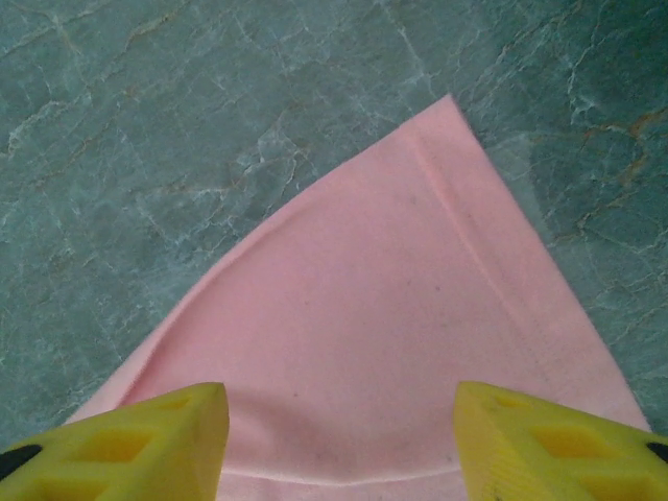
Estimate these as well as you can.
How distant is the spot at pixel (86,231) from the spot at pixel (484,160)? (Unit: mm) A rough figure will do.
Just about 185 millimeters.
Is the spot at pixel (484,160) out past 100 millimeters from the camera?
yes
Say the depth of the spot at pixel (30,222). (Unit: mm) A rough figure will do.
About 205 millimeters from the camera.
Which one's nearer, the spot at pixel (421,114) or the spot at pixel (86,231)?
It looks like the spot at pixel (421,114) is nearer.
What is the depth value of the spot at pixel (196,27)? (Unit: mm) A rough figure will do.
It's about 185 millimeters away.
